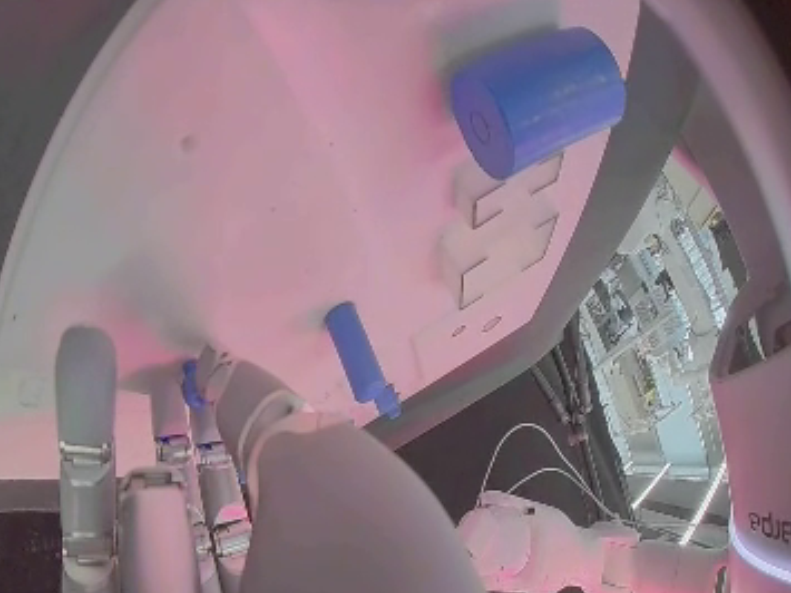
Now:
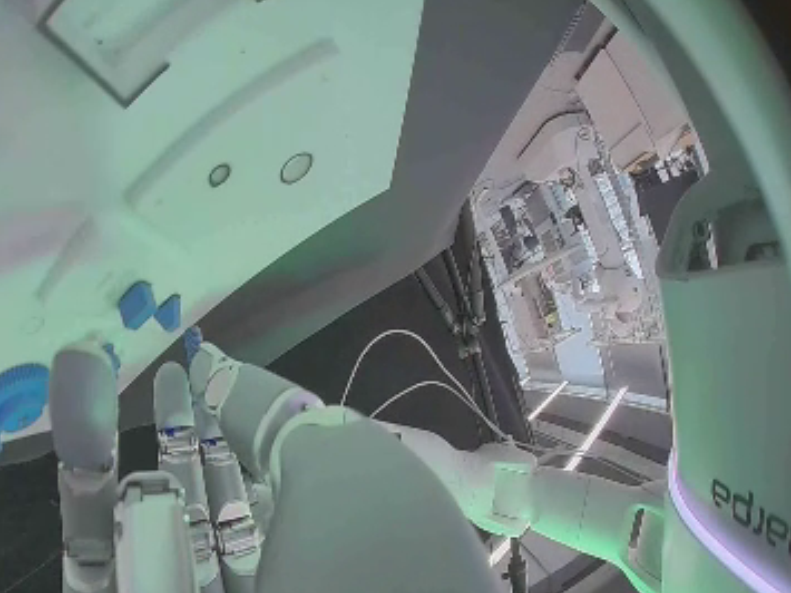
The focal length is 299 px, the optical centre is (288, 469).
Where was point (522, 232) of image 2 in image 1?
[616, 306]
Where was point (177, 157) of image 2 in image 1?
[446, 319]
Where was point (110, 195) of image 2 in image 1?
[410, 333]
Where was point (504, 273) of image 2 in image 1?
[602, 351]
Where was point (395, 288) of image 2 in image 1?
[513, 383]
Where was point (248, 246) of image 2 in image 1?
[445, 364]
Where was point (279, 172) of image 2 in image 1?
[481, 324]
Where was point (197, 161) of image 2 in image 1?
[453, 321]
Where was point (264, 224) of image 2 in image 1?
[460, 351]
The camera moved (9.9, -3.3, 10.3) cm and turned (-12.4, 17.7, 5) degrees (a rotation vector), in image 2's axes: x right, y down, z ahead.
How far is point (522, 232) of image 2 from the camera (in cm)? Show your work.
Match in image 1: (616, 306)
Lens distortion: too large to triangulate
Depth by eye: about 217.6 cm
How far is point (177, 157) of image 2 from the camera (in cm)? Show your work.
Match in image 1: (446, 319)
Lens distortion: too large to triangulate
Depth by eye: about 10.2 cm
